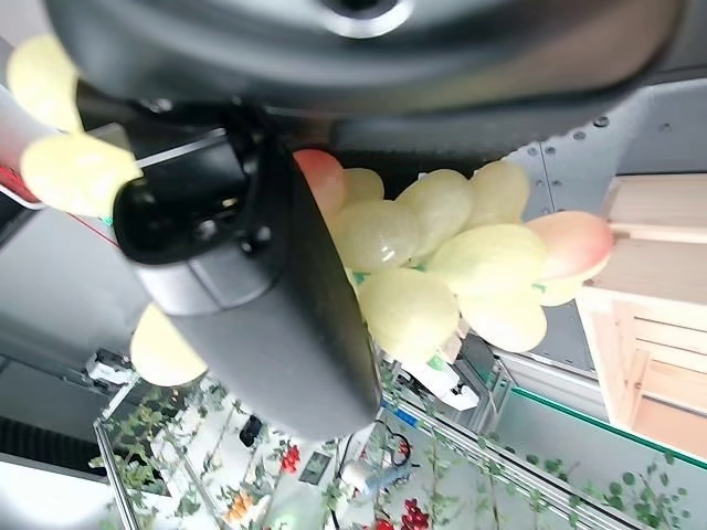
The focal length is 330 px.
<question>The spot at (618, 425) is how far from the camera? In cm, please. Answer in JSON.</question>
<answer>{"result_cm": 49.3}</answer>
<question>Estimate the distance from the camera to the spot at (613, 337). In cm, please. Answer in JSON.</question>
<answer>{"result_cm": 41.0}</answer>
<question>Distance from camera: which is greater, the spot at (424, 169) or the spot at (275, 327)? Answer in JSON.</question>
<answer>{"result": "spot at (424, 169)"}</answer>
